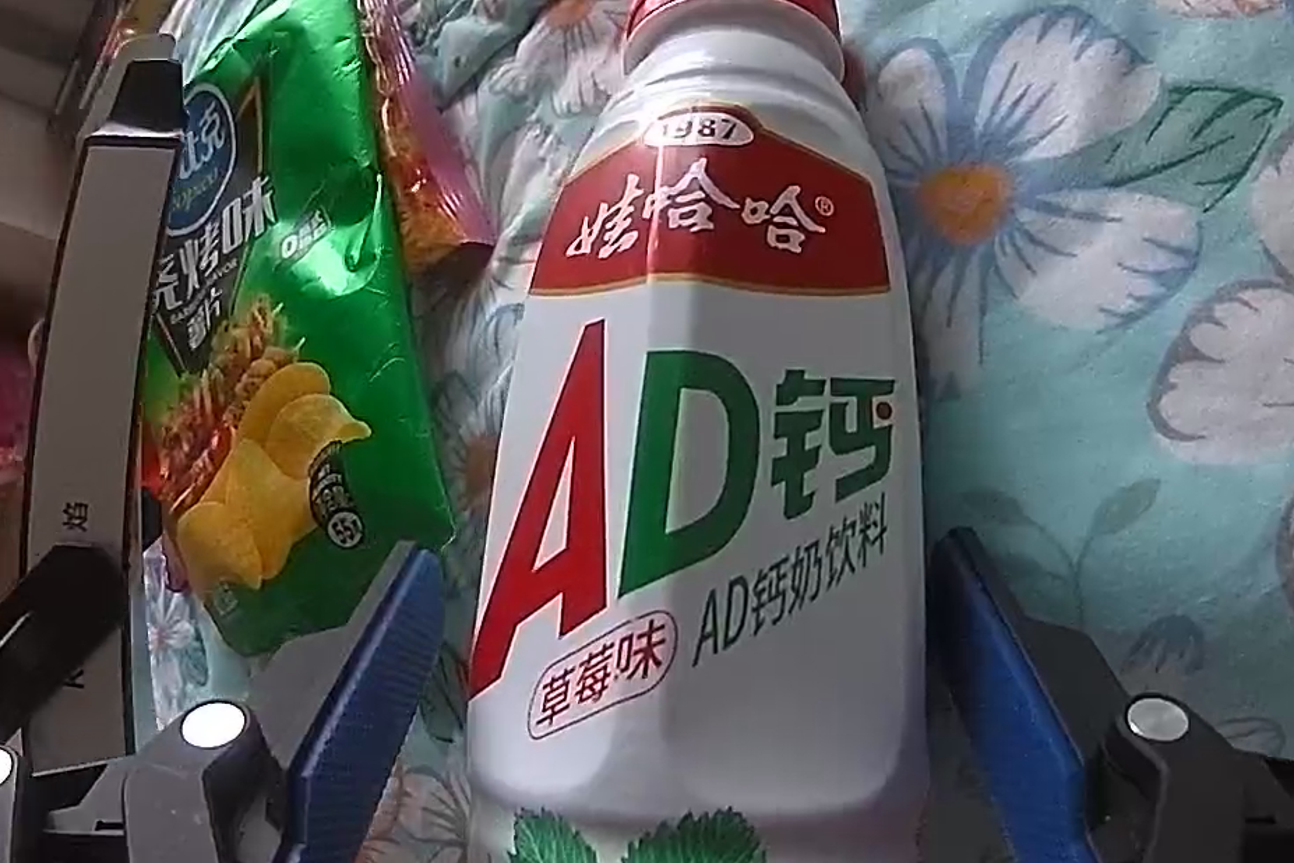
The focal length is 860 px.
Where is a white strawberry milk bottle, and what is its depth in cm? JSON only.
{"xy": [698, 736], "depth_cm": 8.5}
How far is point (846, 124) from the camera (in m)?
0.126
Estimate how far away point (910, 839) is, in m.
0.087
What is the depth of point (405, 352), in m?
0.196
